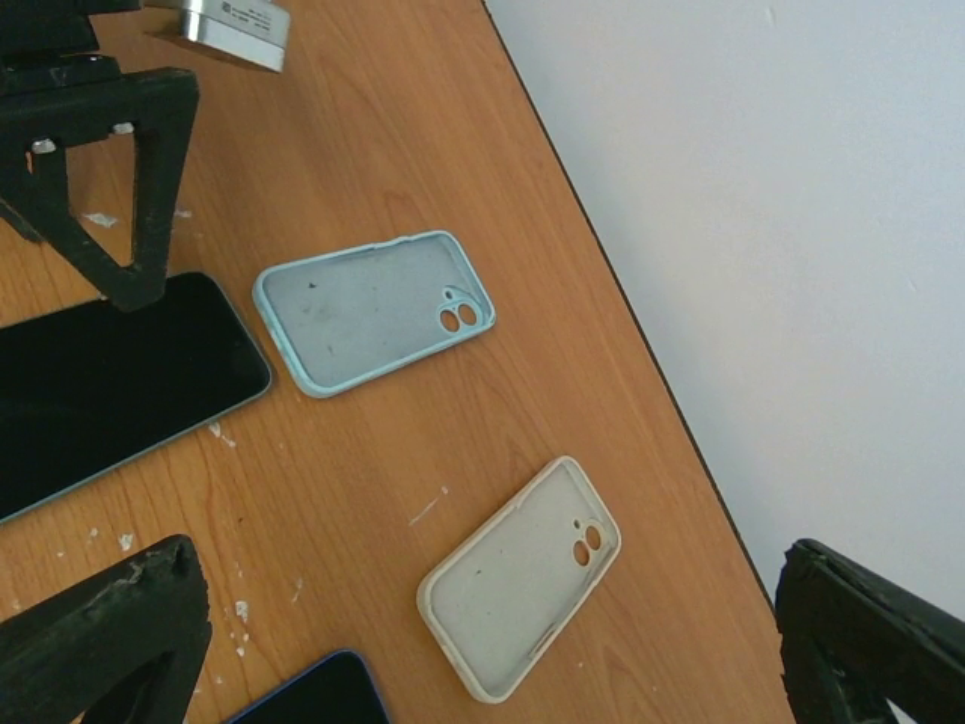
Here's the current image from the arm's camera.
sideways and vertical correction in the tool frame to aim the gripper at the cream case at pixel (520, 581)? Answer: Right 0.019 m, down 0.203 m.
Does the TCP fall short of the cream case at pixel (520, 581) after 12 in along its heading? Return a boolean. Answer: False
